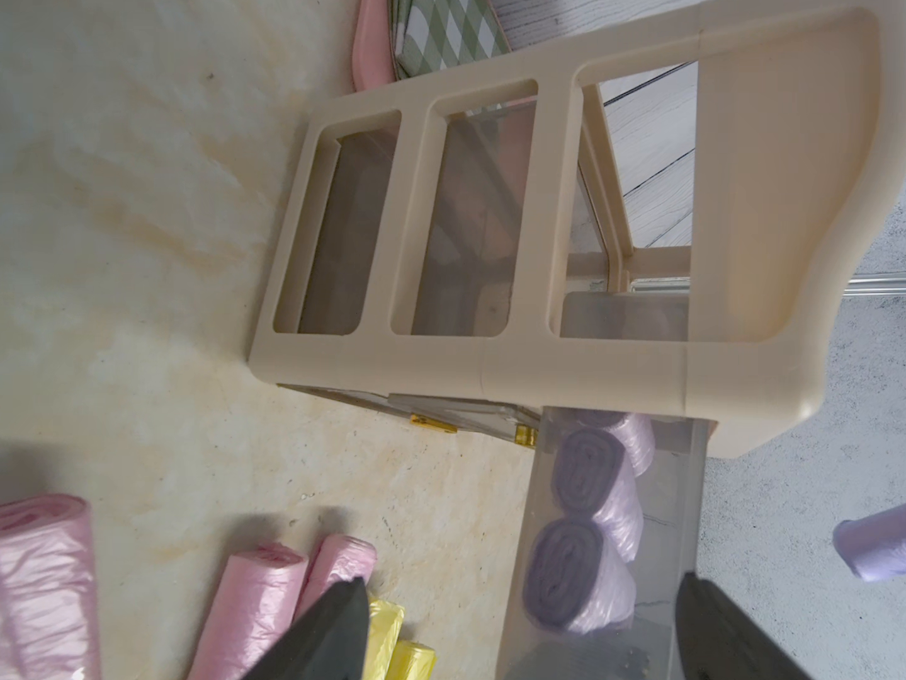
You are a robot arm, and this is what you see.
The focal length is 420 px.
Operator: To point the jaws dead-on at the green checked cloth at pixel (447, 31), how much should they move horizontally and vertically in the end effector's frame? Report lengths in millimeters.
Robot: left 52 mm, up 152 mm
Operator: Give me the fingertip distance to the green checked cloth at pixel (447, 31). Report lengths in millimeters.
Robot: 411 mm
